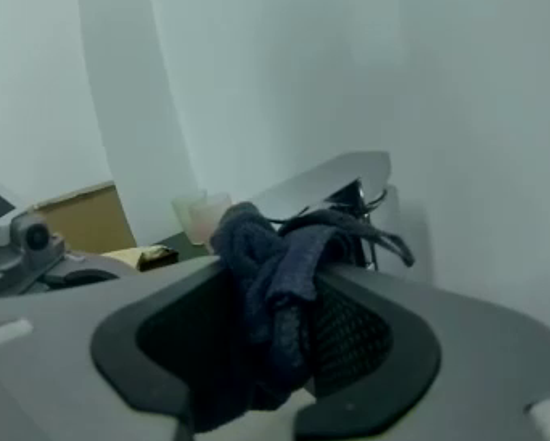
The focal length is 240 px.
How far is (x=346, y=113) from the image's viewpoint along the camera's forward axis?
0.210 metres

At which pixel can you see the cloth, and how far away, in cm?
(267, 282), 10.2 cm

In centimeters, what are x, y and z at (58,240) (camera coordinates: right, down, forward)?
(-15.4, 2.5, 14.7)

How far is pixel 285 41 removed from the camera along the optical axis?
212 millimetres

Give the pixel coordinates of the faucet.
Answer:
[338,185]

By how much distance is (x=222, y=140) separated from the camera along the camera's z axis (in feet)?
1.349

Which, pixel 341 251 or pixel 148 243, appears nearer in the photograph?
pixel 341 251

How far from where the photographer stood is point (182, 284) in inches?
3.44

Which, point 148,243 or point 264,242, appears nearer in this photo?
point 264,242

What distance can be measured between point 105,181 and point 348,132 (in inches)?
32.25

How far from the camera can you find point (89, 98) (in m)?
0.613

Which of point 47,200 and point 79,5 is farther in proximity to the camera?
point 47,200

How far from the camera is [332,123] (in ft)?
0.745

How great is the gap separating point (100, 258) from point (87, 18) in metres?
0.617

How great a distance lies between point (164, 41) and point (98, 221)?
0.619 metres

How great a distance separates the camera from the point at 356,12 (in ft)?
0.490

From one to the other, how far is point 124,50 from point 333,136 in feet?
1.867

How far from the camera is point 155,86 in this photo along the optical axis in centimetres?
49.9

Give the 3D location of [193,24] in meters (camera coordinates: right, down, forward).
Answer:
(-0.147, -0.334, 0.320)
